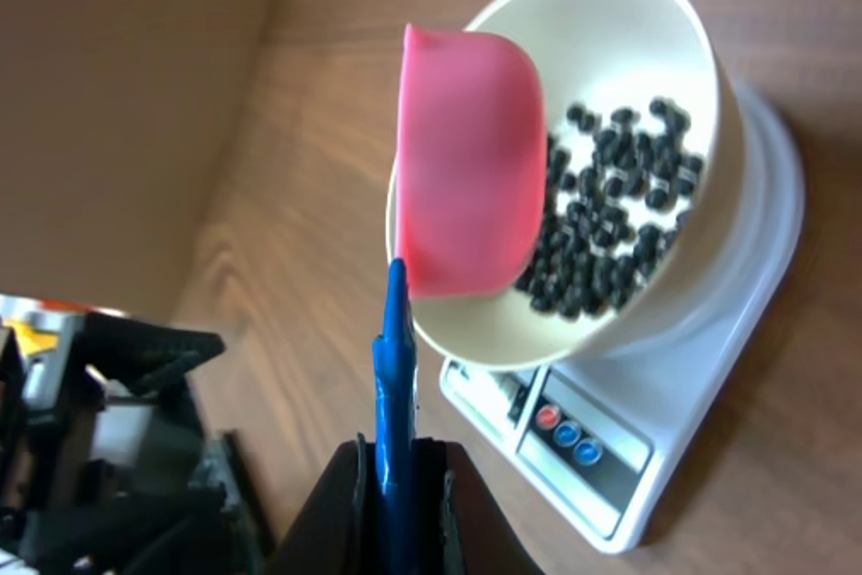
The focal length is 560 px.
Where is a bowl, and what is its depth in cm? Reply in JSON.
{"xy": [599, 17], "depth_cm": 23.2}
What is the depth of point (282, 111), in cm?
73.7
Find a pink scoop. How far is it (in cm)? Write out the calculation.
Pixel: (470, 133)
Edge pixels: (471, 33), (471, 294)
Span in pixels = 294 - 33 = 261 px
Real span ~ 6.3 cm
Distance = focal length * real span / span in pixels = 560 * 6.3 / 261 = 13.5 cm
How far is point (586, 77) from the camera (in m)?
0.269
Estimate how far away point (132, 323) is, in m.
0.319
